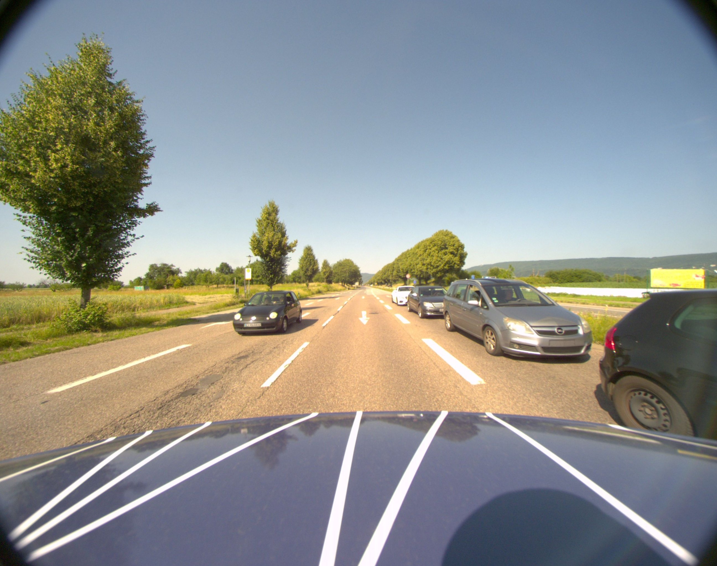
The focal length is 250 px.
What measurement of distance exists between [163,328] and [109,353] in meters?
4.83

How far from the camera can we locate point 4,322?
11.2 metres

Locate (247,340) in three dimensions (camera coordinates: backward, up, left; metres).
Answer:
(-8.01, -1.75, 3.57)

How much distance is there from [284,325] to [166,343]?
3670mm

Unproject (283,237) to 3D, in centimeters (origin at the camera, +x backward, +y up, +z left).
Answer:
(-2948, 567, 888)

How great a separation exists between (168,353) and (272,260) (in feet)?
75.3

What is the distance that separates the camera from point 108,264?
9.76 m

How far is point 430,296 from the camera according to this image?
13.8 meters

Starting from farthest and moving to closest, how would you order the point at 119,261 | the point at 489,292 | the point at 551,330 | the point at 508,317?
the point at 119,261 → the point at 489,292 → the point at 508,317 → the point at 551,330

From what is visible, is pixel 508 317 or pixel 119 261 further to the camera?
pixel 119 261

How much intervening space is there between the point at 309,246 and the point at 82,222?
41564 millimetres

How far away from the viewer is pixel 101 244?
31.0 ft

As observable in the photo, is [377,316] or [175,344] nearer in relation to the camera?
[175,344]

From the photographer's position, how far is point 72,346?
773cm

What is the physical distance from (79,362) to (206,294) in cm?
3556

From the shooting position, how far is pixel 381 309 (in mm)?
16750

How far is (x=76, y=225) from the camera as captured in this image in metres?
8.98

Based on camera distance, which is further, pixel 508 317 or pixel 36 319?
pixel 36 319

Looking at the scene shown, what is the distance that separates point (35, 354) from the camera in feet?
23.1

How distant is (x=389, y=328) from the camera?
31.0 ft

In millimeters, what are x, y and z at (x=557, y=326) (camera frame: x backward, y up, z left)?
(-4613, -745, -3622)

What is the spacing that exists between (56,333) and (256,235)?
20718 mm

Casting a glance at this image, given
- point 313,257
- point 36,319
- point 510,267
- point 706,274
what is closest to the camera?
point 36,319
